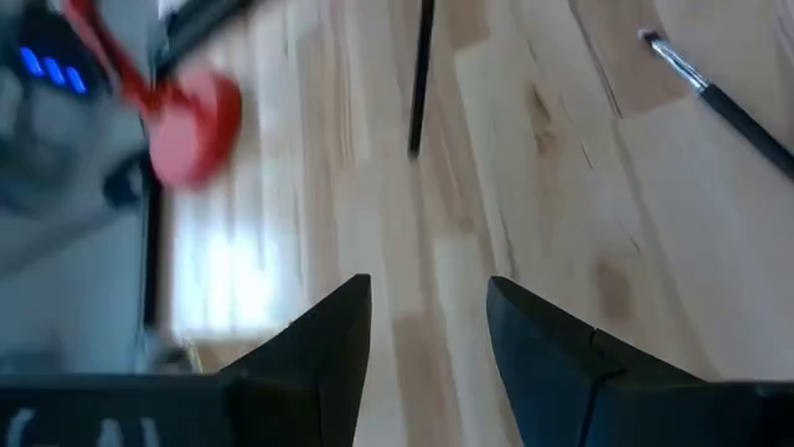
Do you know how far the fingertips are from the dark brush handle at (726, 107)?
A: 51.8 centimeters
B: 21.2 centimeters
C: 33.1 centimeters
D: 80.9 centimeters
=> B
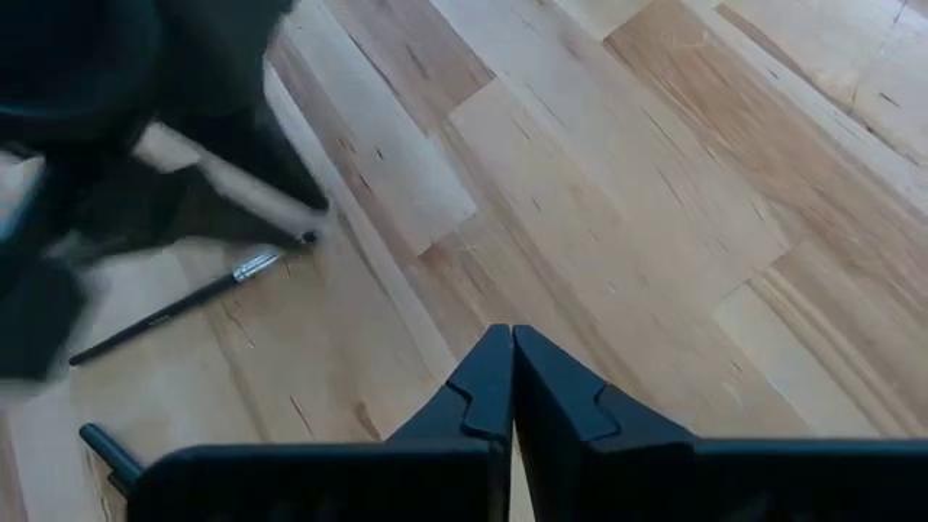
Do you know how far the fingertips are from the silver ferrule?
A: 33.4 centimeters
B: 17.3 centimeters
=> B
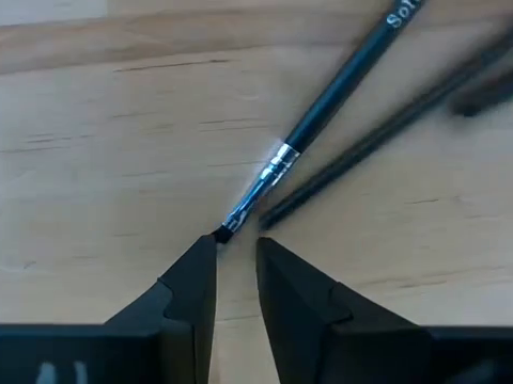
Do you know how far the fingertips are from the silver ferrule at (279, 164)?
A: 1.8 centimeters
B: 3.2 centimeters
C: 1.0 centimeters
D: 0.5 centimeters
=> B
